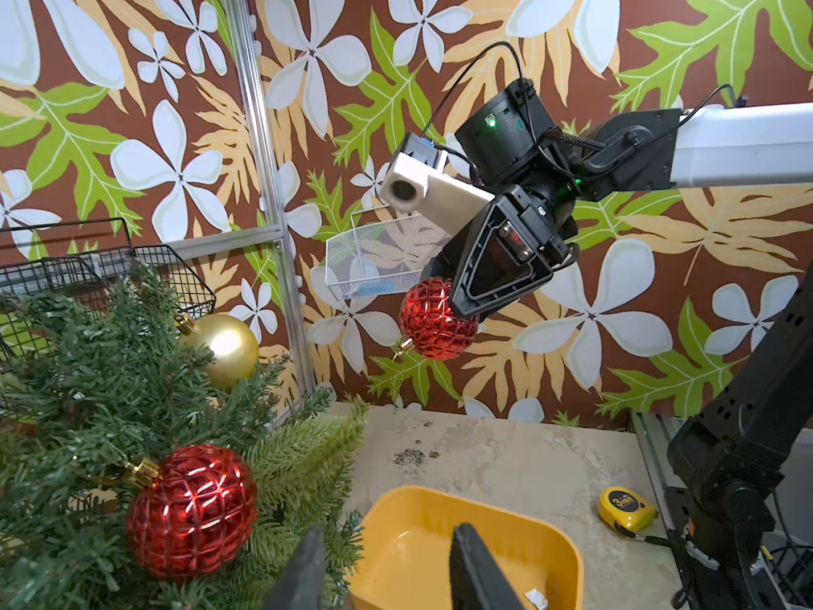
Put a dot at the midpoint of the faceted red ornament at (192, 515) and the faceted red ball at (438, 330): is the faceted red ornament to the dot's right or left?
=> left
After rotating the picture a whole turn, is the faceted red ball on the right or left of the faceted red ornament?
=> right
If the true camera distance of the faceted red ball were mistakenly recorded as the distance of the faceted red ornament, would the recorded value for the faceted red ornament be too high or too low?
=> too high
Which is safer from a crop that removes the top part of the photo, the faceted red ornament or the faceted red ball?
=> the faceted red ornament
